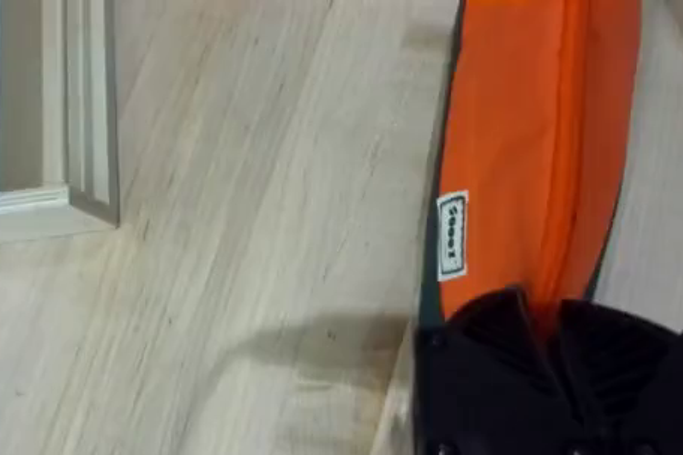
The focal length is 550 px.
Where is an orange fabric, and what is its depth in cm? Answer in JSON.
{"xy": [544, 81], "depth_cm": 20.6}
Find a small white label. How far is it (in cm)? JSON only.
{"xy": [454, 202], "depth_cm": 23.1}
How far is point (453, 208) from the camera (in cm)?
23.1
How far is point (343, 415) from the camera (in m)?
0.267
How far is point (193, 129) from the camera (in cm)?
29.8
